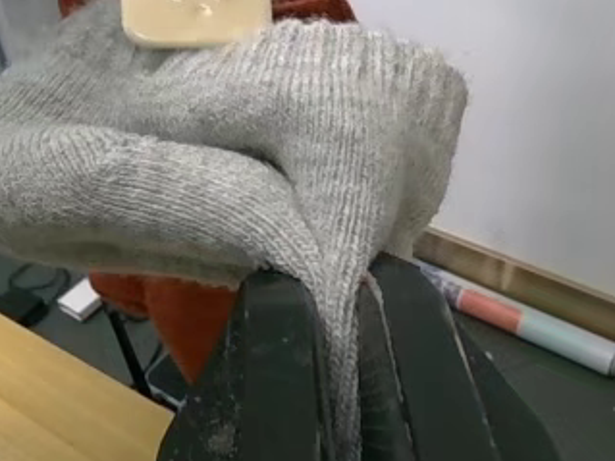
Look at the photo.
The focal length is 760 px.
Between the spot at 378,433 and the spot at 168,108, the more distant from the lens is the spot at 168,108.
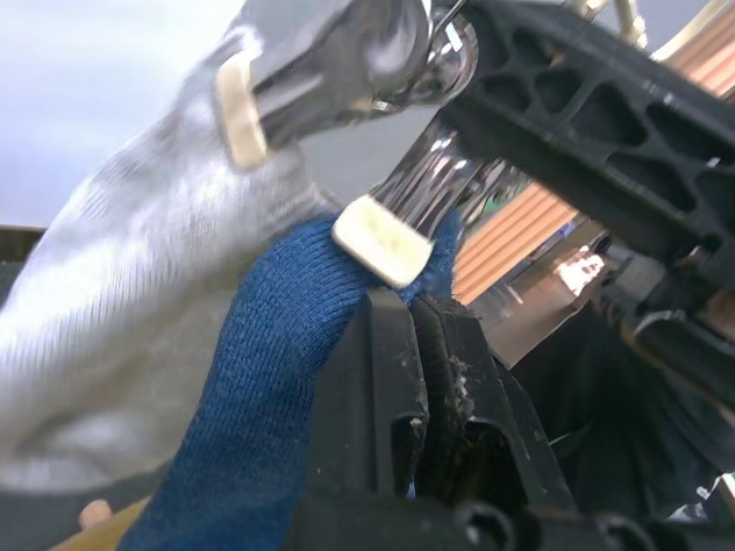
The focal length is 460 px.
Between the spot at 448,456 and the spot at 221,523, the more distant from the lens is the spot at 221,523.
